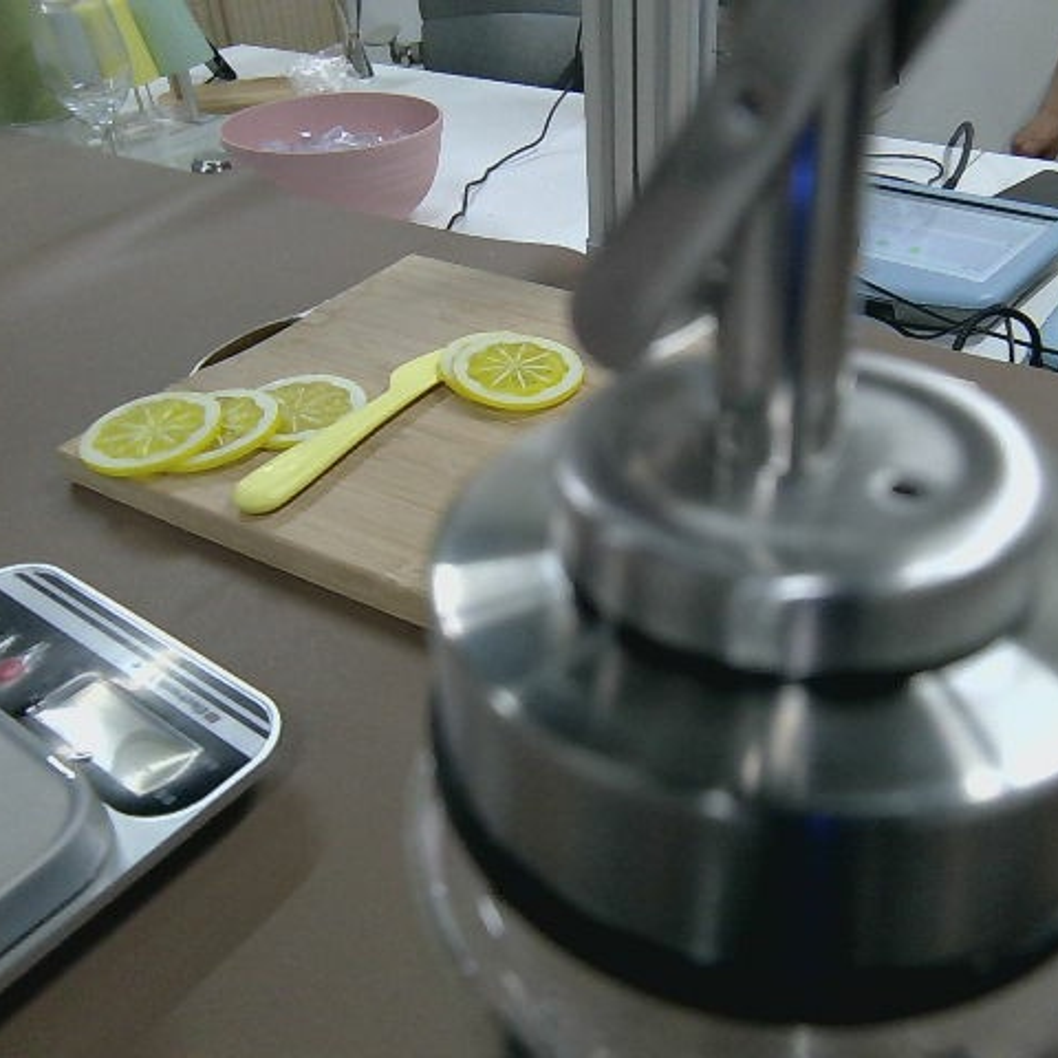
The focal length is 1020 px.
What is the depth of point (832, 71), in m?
0.126
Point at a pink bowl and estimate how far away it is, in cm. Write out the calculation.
Location: (386, 177)
Opposite edges: (226, 124), (436, 163)
Span in pixels = sqrt((436 - 226)^2 + (163 - 124)^2) = 214 px
Actual span ≈ 19.4 cm
Depth = focal length * actual span / span in pixels = 1020 * 19.4 / 214 = 92.5 cm
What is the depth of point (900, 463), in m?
0.170
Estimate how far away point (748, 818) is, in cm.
14.2
